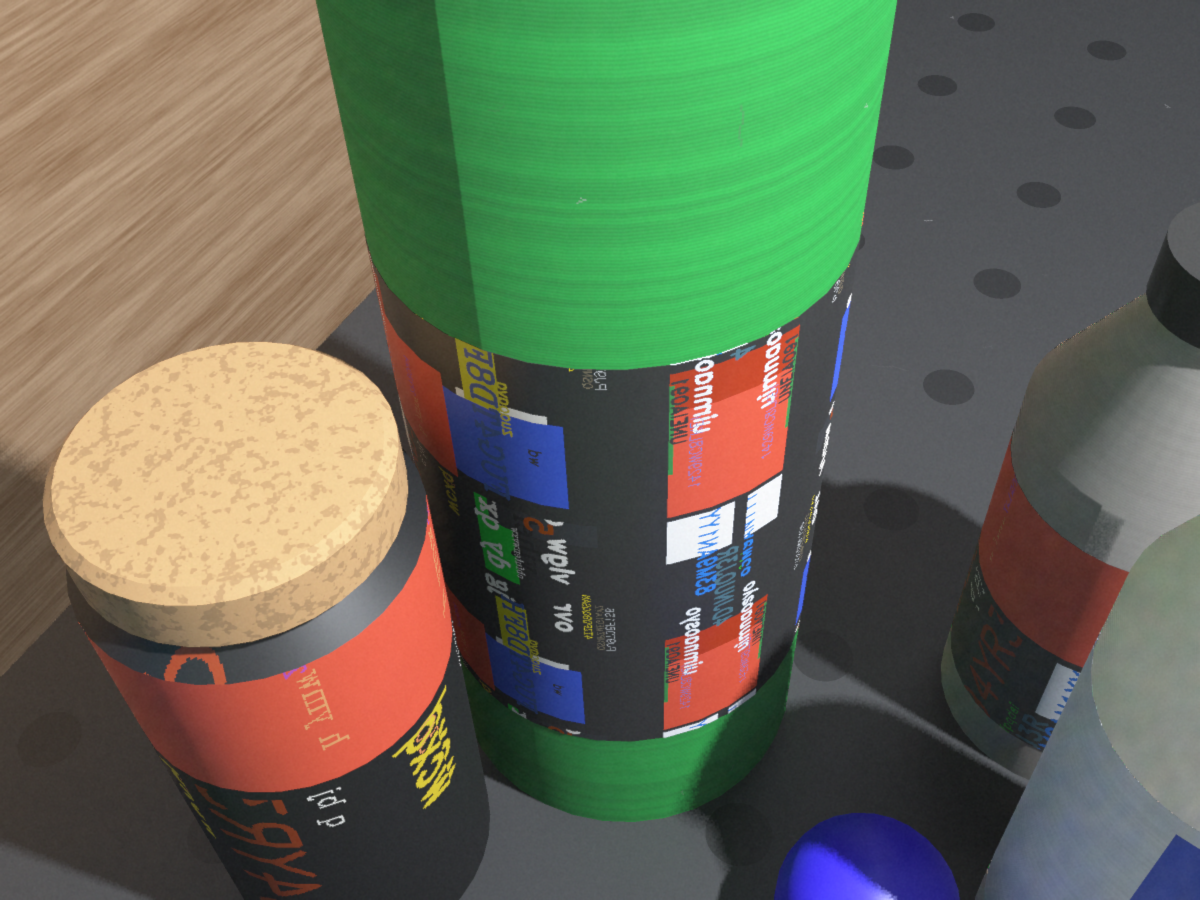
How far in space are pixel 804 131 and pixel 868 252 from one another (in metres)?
0.29

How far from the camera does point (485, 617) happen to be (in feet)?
0.85

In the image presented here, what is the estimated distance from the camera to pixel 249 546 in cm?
18.9

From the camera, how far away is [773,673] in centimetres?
28.7

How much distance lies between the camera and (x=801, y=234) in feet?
0.61

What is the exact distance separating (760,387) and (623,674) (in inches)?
3.14

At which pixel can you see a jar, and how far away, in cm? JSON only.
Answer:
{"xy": [278, 619], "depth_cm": 19.1}

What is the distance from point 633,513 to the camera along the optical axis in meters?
0.22

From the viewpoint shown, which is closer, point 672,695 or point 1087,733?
point 1087,733

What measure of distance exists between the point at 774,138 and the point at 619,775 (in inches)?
6.69

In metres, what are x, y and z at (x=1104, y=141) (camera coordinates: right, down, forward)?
(0.200, -0.122, 0.493)

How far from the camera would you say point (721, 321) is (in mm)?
189

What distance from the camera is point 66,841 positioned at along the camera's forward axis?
30.8 centimetres

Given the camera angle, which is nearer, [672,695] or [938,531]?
[672,695]

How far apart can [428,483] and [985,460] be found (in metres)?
0.21

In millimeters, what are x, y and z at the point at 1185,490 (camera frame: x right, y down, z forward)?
(109, 8, 232)

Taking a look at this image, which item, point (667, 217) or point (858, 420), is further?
point (858, 420)

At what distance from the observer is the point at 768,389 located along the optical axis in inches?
8.13
